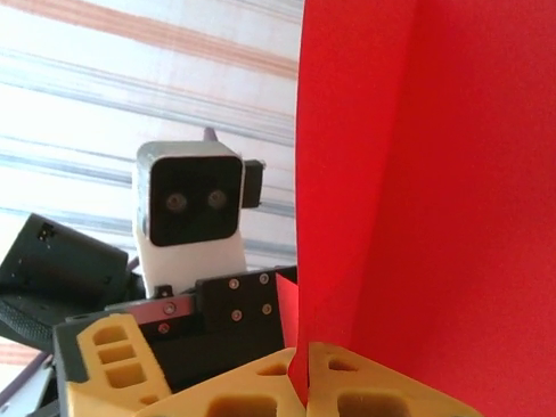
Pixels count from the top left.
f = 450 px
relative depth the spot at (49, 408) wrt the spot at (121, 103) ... -37 cm
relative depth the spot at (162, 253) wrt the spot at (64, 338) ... 6 cm
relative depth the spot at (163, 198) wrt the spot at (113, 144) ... -48 cm
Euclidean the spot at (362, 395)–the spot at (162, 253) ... 15 cm
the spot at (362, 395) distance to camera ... 7 cm
